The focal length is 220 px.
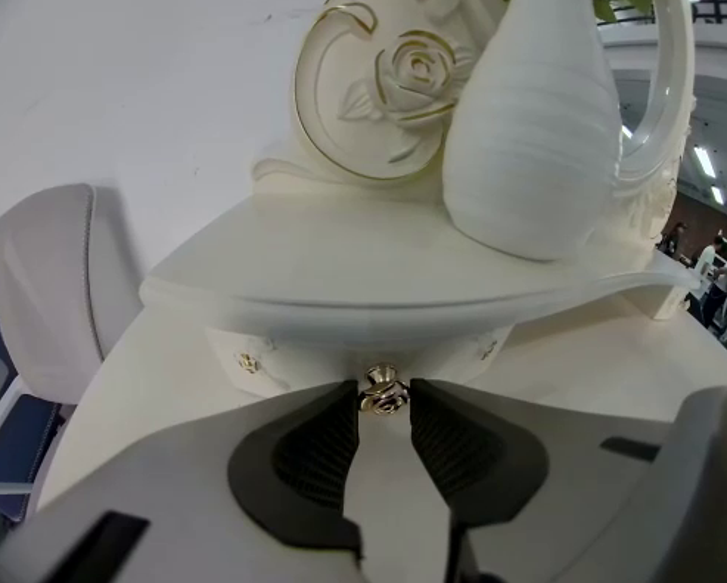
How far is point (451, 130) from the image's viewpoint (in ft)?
0.318

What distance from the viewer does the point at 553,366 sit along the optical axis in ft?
0.484

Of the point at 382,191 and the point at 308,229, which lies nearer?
the point at 308,229

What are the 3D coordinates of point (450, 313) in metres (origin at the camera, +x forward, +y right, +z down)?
(0.067, 0.027, 0.007)

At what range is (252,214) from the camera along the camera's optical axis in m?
0.126

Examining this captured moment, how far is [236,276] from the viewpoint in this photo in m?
0.071

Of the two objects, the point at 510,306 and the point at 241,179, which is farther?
the point at 241,179

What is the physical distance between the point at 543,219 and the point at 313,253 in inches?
4.29

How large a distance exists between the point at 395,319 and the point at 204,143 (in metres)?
0.223

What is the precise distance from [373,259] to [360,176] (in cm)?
10.4

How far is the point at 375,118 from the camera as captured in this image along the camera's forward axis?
0.435 ft

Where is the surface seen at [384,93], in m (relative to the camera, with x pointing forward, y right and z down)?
(0.114, 0.011, -0.129)

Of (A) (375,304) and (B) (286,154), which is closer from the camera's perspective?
(A) (375,304)

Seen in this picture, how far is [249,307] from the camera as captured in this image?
0.064 metres

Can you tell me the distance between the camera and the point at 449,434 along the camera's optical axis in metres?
0.073

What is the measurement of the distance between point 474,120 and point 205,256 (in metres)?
0.135

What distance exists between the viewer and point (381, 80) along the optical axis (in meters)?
0.108
